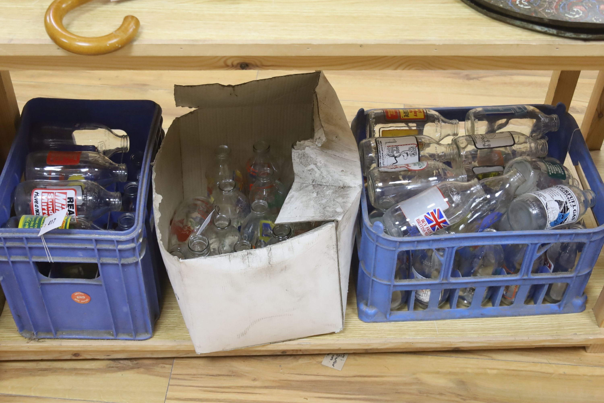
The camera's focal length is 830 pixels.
Which of the surface at 230,102 and the cardboard box near 314,195 is at the front, depth-wise?
A: the cardboard box near 314,195
B: the surface at 230,102
-> A
How much distance separates the camera from the empty milk bottle near 65,199?
A: 2.64 m
B: 1.60 m
-> B
how far away is the yellow bottle label near 40,222 from the camera in this shot
A: 9.57 m
B: 2.82 m
C: 1.53 m
D: 5.19 m
-> C
distance from camera to the surface at 75,237?
A: 1.51 m
B: 0.80 m
C: 2.87 m
-> A
The surface at 509,33 or the surface at 12,278: which one is nearer the camera?
A: the surface at 12,278
B: the surface at 509,33
-> B
Any idea how far the empty milk bottle near 65,199 is from the yellow bottle label near 40,222?
A: 0.09 m
B: 0.35 m
C: 0.17 m
D: 0.04 m
-> A
Estimate the real-world distance between the cardboard box near 314,195 and the surface at 75,237.
A: 0.44 m
B: 0.86 m
C: 0.23 m
-> A
